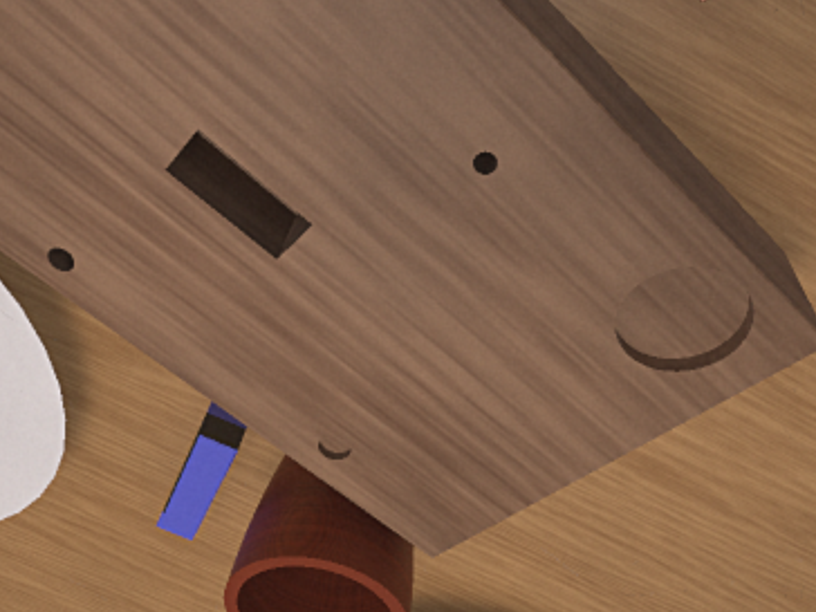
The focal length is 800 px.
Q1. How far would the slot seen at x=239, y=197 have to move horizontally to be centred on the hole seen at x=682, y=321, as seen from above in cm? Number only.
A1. 12.0

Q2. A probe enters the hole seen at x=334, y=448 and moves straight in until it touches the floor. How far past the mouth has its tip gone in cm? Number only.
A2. 0.3

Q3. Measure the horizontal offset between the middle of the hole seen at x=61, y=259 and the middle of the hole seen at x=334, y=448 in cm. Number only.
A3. 10.2

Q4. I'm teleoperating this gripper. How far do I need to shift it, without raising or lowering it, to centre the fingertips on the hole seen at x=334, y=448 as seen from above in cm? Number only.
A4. 8.6

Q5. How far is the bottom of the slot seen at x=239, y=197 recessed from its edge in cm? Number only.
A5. 2.5

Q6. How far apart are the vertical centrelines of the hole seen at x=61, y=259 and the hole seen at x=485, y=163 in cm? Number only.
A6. 12.3

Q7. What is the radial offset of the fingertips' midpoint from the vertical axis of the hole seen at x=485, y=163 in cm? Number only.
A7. 3.0

